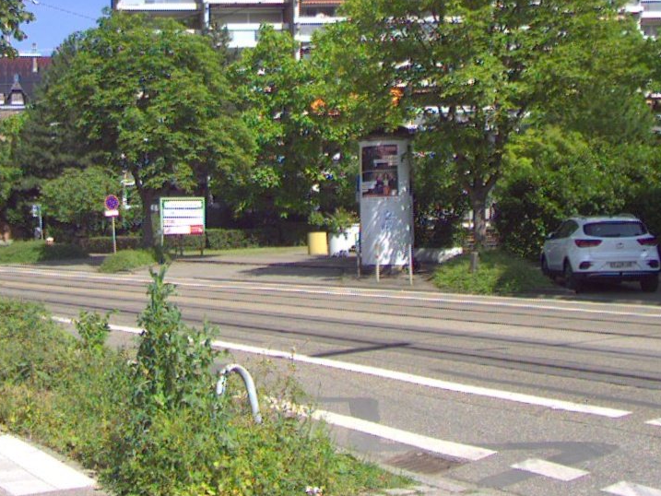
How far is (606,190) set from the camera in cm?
2811

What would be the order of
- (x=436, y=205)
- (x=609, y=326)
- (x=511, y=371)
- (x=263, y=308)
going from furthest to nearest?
1. (x=436, y=205)
2. (x=263, y=308)
3. (x=609, y=326)
4. (x=511, y=371)

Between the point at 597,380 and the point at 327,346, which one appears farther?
the point at 327,346

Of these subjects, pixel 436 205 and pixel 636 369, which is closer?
pixel 636 369

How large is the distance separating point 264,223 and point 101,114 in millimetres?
15486

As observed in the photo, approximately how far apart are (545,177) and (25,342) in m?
24.3

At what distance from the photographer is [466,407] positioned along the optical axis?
818 centimetres

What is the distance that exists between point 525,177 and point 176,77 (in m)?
14.8

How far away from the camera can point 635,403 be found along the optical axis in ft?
27.3

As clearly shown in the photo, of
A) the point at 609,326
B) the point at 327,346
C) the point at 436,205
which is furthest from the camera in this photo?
the point at 436,205

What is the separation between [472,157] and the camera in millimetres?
25901

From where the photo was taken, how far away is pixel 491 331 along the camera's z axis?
1286 centimetres

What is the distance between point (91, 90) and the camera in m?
36.7

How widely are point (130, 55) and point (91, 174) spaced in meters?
18.2

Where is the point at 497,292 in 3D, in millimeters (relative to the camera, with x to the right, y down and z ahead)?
(3288, 874, 19522)

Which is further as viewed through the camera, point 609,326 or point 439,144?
point 439,144

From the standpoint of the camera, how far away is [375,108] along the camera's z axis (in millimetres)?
29486

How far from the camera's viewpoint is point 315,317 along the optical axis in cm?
1449

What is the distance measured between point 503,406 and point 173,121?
31.7 metres

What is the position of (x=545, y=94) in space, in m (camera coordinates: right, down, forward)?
(5.04, -3.56, 23.35)

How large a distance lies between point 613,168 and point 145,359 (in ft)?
89.7

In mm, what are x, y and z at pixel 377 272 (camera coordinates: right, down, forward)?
(1221, 643, 25945)

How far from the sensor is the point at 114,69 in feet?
121
